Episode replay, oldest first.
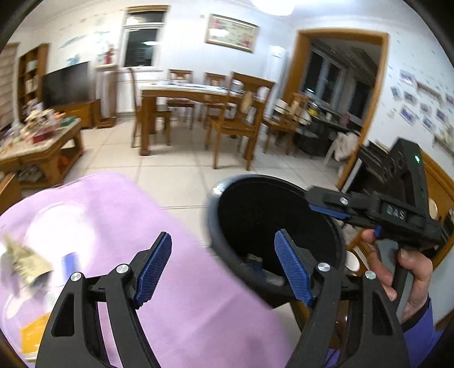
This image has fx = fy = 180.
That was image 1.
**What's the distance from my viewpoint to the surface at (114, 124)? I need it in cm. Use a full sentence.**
By my estimate, the surface at (114, 124) is 253.3 cm from the camera.

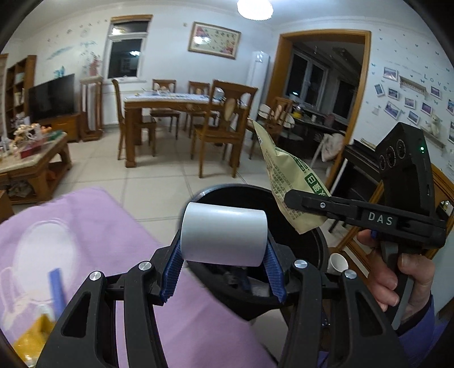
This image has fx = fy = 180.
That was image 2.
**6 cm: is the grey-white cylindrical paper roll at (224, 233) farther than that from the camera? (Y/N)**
Y

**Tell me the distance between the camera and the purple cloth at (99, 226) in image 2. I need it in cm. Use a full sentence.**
The distance from the camera to the purple cloth at (99, 226) in image 2 is 22.4 cm.

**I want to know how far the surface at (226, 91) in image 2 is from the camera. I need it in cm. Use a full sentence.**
By my estimate, the surface at (226, 91) in image 2 is 142.8 cm from the camera.

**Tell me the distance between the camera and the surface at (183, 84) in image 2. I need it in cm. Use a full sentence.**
The surface at (183, 84) in image 2 is at a depth of 288.6 cm.

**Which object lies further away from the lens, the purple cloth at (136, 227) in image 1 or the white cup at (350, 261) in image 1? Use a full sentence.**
Comparing how far the purple cloth at (136, 227) in image 1 and the white cup at (350, 261) in image 1 are from the camera, the farther is the white cup.

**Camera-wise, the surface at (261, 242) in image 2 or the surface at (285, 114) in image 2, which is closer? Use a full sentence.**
Weighing the surface at (261, 242) in image 2 against the surface at (285, 114) in image 2 for camera distance, the nearer is the surface at (261, 242) in image 2.

